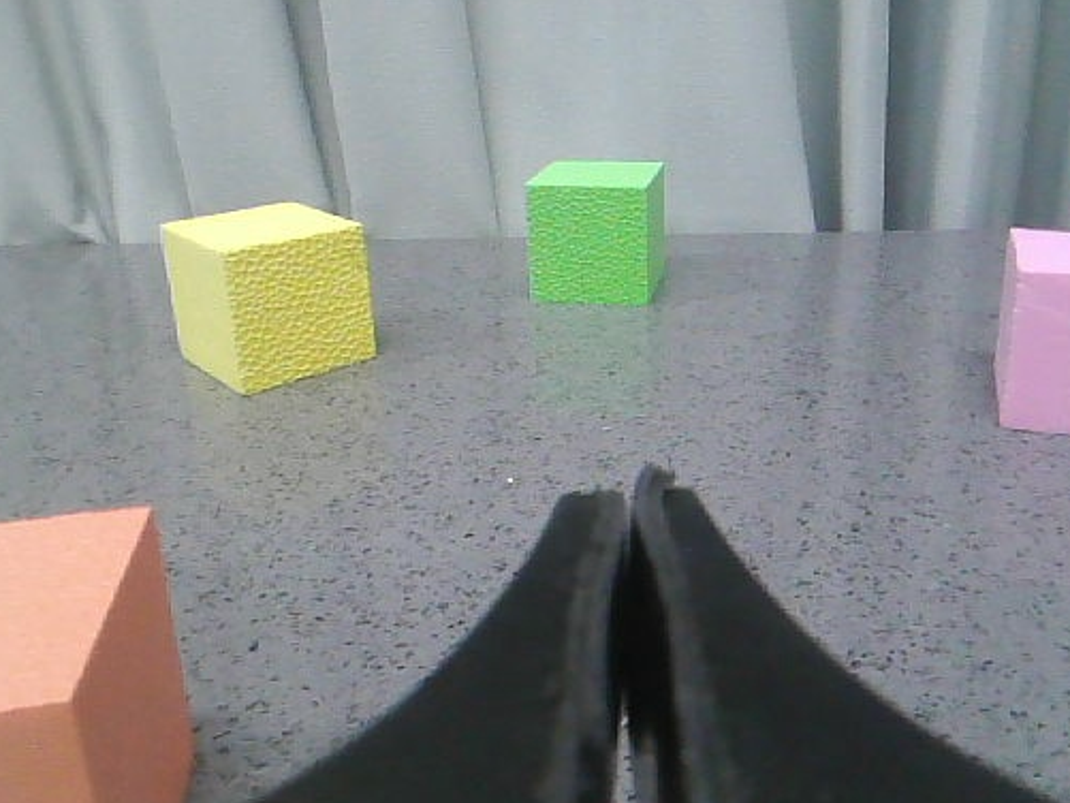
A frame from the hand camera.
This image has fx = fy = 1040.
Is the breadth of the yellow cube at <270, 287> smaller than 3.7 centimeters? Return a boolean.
False
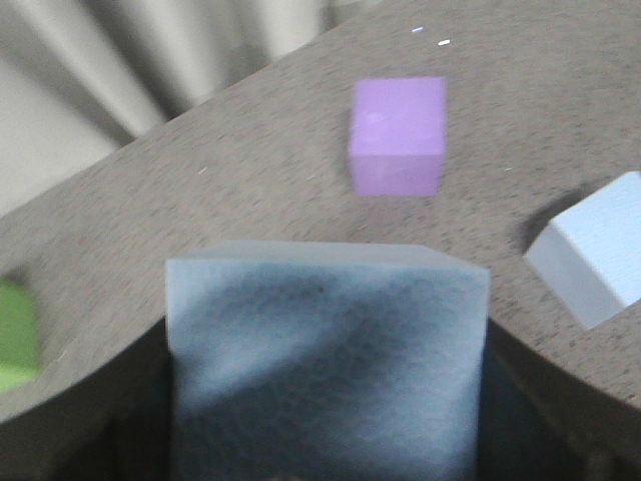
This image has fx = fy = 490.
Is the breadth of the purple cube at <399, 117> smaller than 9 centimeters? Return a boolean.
True
